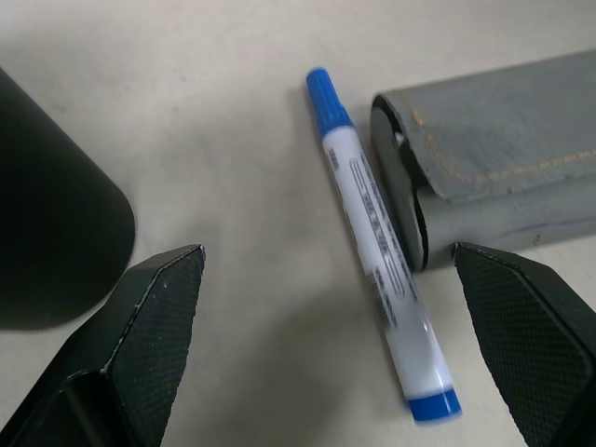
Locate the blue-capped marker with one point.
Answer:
[379, 260]

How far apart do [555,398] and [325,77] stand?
0.127m

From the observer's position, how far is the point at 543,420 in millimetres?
65

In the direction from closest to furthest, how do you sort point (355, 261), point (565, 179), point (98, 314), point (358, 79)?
point (98, 314)
point (565, 179)
point (355, 261)
point (358, 79)

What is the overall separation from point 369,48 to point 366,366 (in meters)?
0.130

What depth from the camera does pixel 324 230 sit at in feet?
0.424

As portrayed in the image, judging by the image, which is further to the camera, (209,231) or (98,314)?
(209,231)

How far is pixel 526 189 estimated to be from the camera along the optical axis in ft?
0.327

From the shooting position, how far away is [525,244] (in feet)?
0.364

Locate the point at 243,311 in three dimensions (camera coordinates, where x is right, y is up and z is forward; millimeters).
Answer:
(-18, -29, 120)

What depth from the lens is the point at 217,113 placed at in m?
0.152

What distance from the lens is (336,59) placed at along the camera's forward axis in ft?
0.522

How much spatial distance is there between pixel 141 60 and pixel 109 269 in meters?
0.100

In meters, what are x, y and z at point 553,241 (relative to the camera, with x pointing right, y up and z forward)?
(0.080, -0.006, 0.115)

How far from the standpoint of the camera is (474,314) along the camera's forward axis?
91 millimetres

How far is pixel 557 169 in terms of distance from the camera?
3.91 inches

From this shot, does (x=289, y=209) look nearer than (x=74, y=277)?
No

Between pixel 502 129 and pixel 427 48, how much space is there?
72 mm
